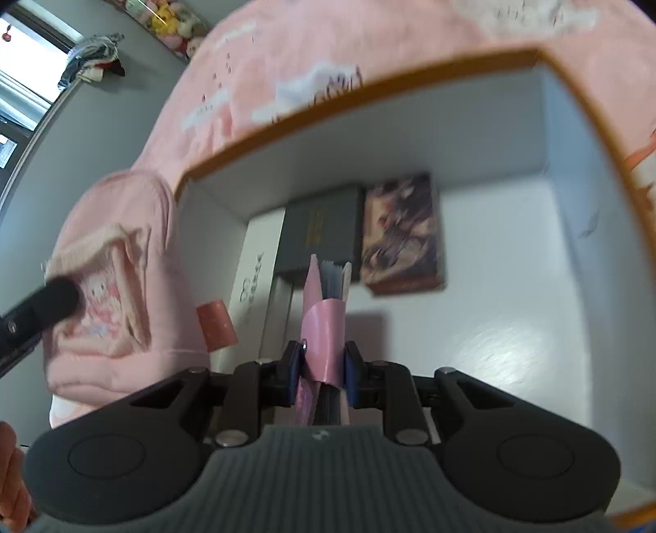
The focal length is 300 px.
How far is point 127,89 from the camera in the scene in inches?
45.95

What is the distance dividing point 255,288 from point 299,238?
5.8 centimetres

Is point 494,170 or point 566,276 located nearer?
point 566,276

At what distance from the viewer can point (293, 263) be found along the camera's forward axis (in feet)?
0.792

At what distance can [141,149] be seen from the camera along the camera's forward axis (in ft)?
4.244

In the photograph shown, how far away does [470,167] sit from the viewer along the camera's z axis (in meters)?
0.201

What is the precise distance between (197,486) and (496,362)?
0.183 m

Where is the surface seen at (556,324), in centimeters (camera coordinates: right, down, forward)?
(14.9, 3.1, 15.2)

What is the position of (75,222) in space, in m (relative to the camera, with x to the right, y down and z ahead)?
(-0.133, -0.029, 0.124)

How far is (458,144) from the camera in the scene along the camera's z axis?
184mm

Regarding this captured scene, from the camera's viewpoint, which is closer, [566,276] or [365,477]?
[365,477]

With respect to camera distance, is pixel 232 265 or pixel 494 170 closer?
pixel 494 170

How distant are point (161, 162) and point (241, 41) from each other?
1.317 ft

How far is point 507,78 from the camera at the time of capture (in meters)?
0.125

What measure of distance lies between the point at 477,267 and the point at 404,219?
62mm

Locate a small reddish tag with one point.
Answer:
(217, 323)

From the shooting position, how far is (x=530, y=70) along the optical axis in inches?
4.47

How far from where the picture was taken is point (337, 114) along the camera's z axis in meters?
0.179

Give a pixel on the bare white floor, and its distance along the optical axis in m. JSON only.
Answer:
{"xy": [504, 311], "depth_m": 0.175}

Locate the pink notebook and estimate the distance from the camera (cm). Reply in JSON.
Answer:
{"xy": [323, 323], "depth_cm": 12.6}
